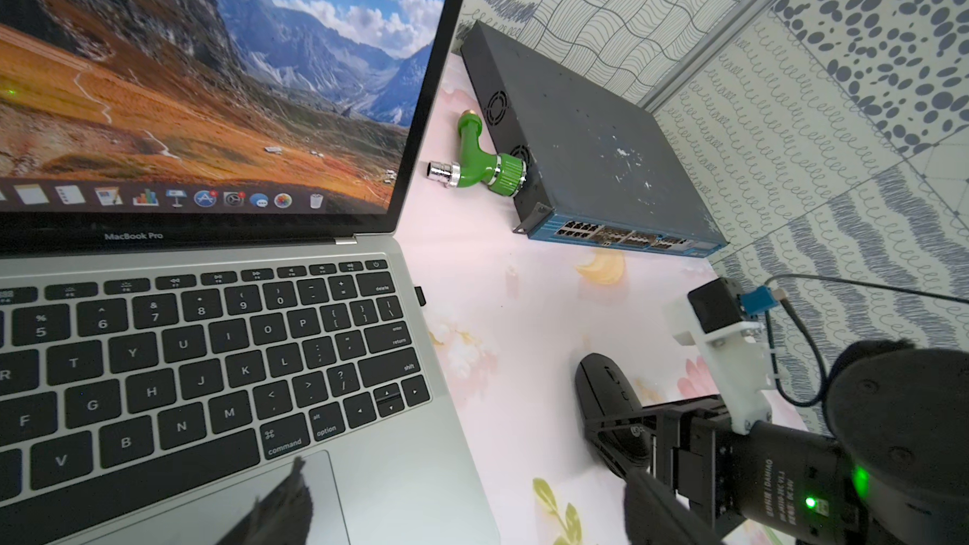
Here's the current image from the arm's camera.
(1) How far is the black mouse at pixel (611, 403) from the end of the gripper fingers? In centimetres, please. A rough figure will do. Write numbers in words.
Solution: twenty-five centimetres
(2) Which one's closer to the fingers, the silver laptop at pixel (405, 503) or the wireless mouse receiver at pixel (419, 295)?
Solution: the silver laptop
